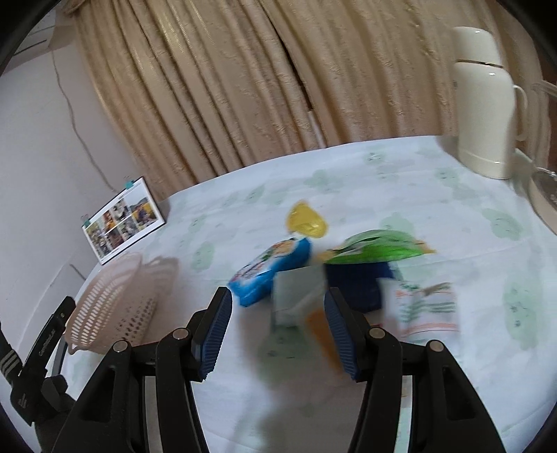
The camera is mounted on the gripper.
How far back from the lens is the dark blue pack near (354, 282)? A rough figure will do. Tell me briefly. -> The camera is 16 cm from the dark blue pack near (354, 282).
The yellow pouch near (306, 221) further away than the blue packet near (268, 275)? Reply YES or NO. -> YES
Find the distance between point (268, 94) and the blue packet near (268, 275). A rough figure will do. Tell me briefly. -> It comes to 73 cm.
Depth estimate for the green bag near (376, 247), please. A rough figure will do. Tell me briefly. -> Around 15 cm.
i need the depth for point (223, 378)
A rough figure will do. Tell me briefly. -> I'd say 16 cm.
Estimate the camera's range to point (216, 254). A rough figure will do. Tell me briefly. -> Approximately 31 cm.
